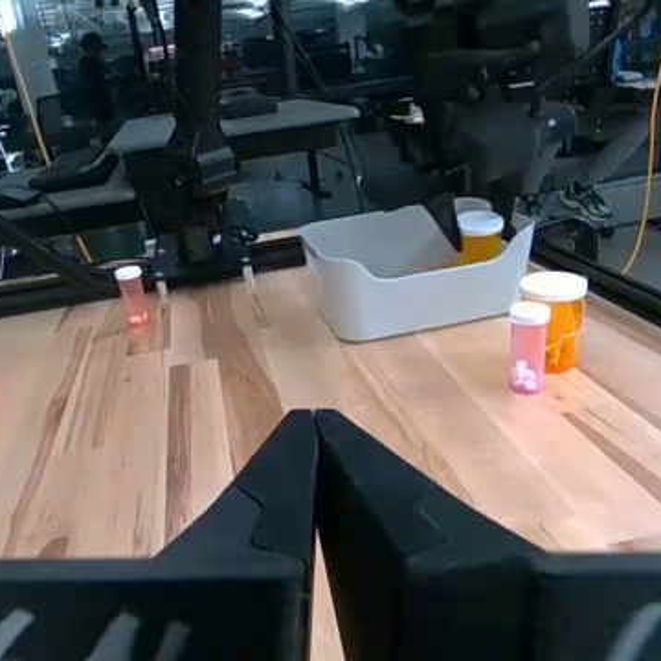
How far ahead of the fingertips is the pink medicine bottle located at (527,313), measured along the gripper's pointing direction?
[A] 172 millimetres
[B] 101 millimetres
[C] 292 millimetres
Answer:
[C]
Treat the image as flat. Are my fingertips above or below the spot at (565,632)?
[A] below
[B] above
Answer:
[B]
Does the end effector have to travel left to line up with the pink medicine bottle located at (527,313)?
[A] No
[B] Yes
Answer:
[A]
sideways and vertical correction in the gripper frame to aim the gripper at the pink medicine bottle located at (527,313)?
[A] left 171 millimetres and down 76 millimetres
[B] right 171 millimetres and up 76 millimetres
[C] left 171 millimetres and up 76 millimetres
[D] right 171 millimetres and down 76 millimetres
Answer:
[D]
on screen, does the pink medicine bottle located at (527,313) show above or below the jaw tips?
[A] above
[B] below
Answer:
[A]
